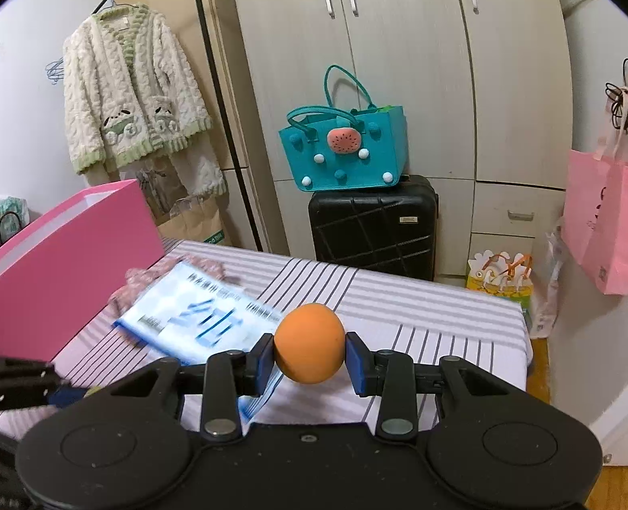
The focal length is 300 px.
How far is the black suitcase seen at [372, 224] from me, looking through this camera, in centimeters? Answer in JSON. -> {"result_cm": 78.4}
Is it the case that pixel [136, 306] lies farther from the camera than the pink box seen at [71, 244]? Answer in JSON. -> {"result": false}
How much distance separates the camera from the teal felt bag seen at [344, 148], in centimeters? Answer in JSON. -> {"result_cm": 71.2}
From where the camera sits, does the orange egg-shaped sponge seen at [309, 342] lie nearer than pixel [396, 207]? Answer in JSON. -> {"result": true}
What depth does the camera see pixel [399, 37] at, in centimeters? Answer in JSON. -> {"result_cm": 67.3}
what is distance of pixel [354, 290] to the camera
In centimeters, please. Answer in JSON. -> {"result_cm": 25.5}
